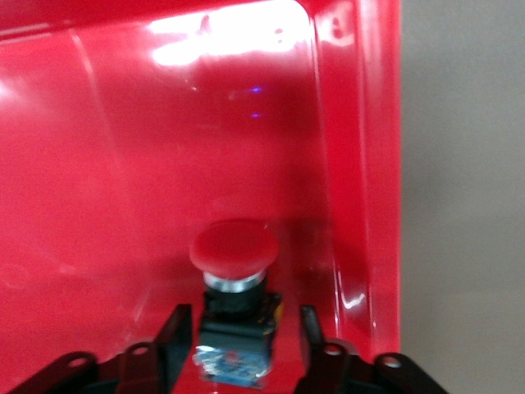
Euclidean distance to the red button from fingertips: 4.4 centimeters
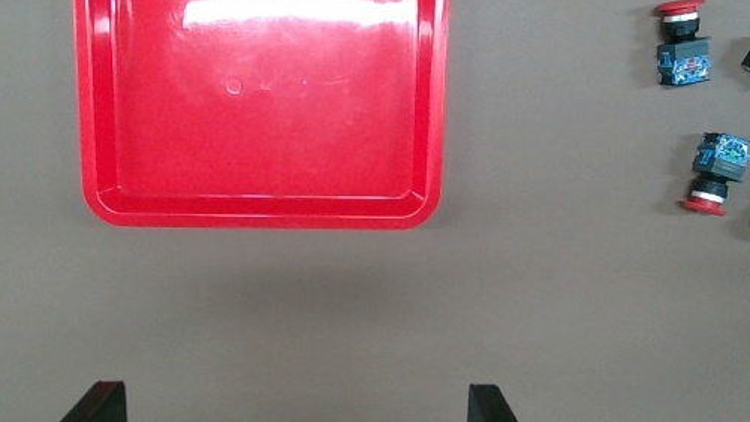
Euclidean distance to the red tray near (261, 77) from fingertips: 41.9 centimeters
